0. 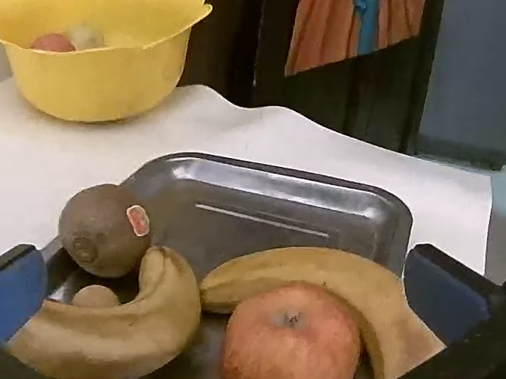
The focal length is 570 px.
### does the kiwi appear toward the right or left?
left

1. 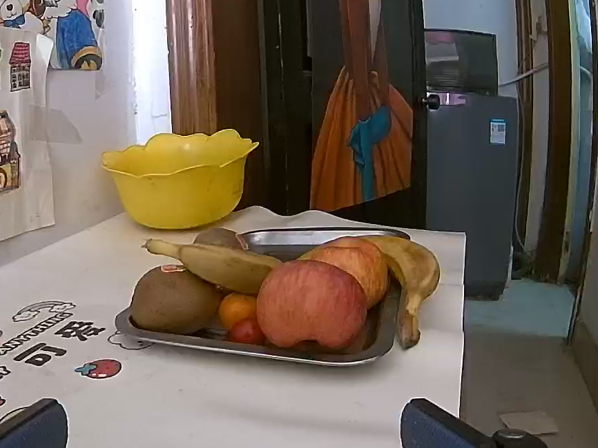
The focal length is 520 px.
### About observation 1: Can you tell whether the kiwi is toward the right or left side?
left

